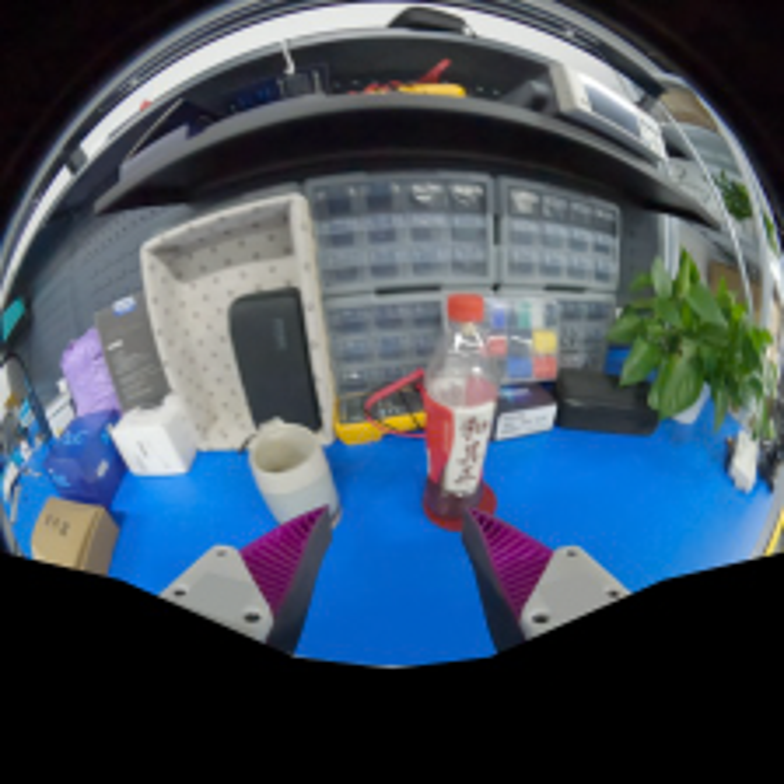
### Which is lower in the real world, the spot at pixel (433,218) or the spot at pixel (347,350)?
The spot at pixel (347,350).

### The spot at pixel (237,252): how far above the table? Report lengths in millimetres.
~293 millimetres.

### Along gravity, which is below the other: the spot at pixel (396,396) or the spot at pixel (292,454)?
The spot at pixel (396,396).

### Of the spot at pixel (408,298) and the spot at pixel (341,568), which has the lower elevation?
The spot at pixel (341,568).

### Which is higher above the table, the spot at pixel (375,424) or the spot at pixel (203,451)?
The spot at pixel (375,424).

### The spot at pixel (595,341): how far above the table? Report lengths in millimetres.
~98 millimetres.

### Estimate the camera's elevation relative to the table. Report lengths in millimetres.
~283 millimetres.

